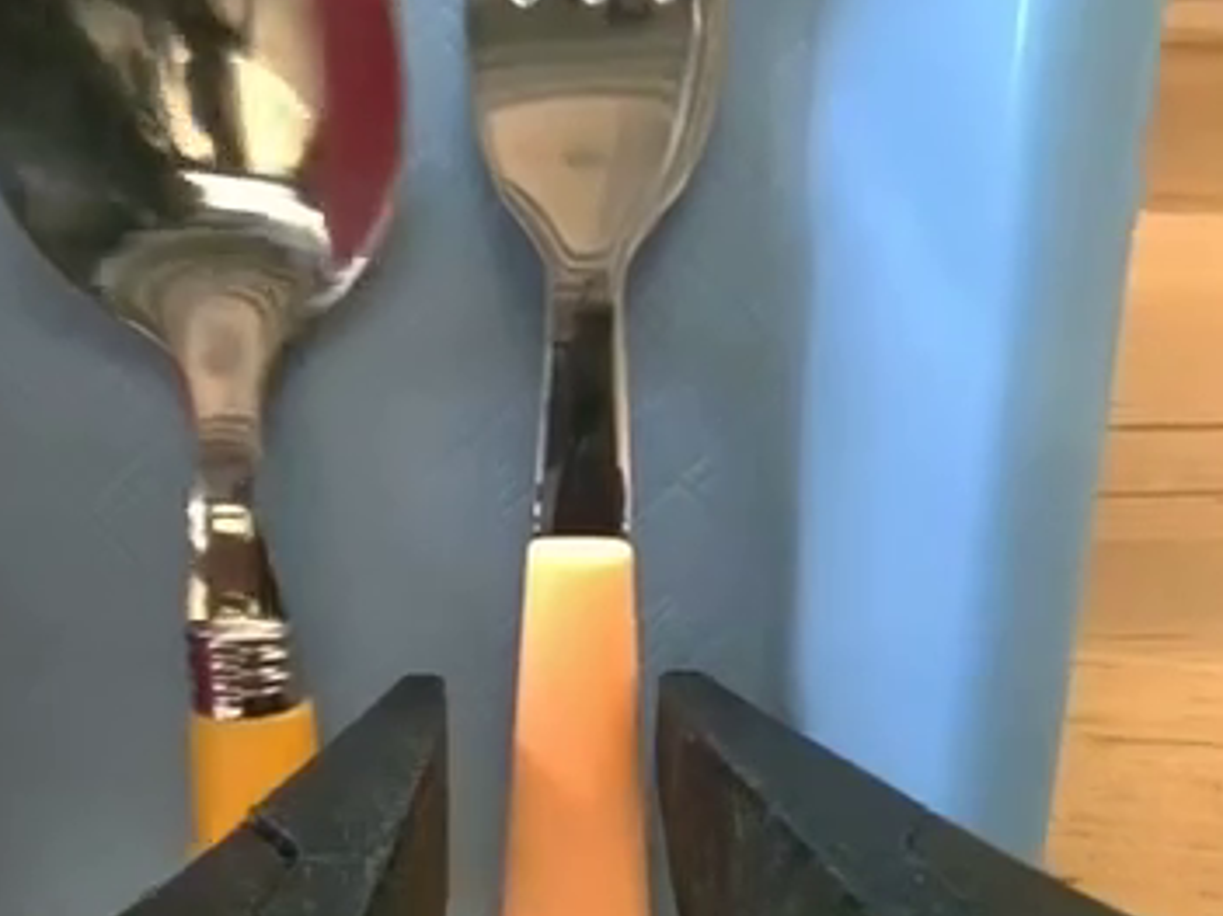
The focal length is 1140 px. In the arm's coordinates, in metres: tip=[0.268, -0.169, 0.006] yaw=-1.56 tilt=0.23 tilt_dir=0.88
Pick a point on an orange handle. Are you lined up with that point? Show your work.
Orange handle: pixel (566, 733)
Going straight down, the gripper lands at: (561, 718)
Error right in the image ~ 0.001 m
Error up in the image ~ -0.001 m
Image right, in the arm's axes = (cos(yaw), sin(yaw)) = (cos(-1.56), sin(-1.56)) = (0.011, -1.000)
Image up, in the arm's axes = (-sin(yaw), cos(yaw)) = (1.000, 0.011)
Move = error right * image right + error up * image up = 0.001 * (0.011, -1.000) + (-0.001) * (1.000, 0.011) = (-0.001, -0.001) m
New position = tip + move = (0.268, -0.169) + (-0.001, -0.001) = (0.267, -0.170) m
Length of the move = sqrt((-0.001)**2 + (-0.001)**2) = 0.001 m
Lined up (within 0.02 m)? 0.001 < 0.02, so yes
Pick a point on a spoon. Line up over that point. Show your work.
Spoon: pixel (175, 106)
Going straight down, the gripper lands at: (561, 718)
Error right in the image ~ -0.035 m
Error up in the image ~ 0.056 m
Image right, in the arm's axes = (cos(yaw), sin(yaw)) = (cos(-1.56), sin(-1.56)) = (0.011, -1.000)
Image up, in the arm's axes = (-sin(yaw), cos(yaw)) = (1.000, 0.011)
Move = error right * image right + error up * image up = -0.035 * (0.011, -1.000) + 0.056 * (1.000, 0.011) = (0.056, 0.036) m
New position = tip + move = (0.268, -0.169) + (0.056, 0.036) = (0.324, -0.133) m
Length of the move = sqrt(0.056**2 + 0.036**2) = 0.067 m
Lined up to begin with (within 0.02 m)? 0.067 >= 0.02, so no
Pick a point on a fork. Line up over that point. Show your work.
Fork: pixel (566, 210)
Going straight down, the gripper lands at: (561, 718)
Error right in the image ~ -0.001 m
Error up in the image ~ 0.047 m
Image right, in the arm's axes = (cos(yaw), sin(yaw)) = (cos(-1.56), sin(-1.56)) = (0.011, -1.000)
Image up, in the arm's axes = (-sin(yaw), cos(yaw)) = (1.000, 0.011)
Move = error right * image right + error up * image up = -0.001 * (0.011, -1.000) + 0.047 * (1.000, 0.011) = (0.047, 0.002) m
New position = tip + move = (0.268, -0.169) + (0.047, 0.002) = (0.315, -0.167) m
Length of the move = sqrt(0.047**2 + 0.002**2) = 0.047 m
Lined up to begin with (within 0.02 m)? 0.047 >= 0.02, so no
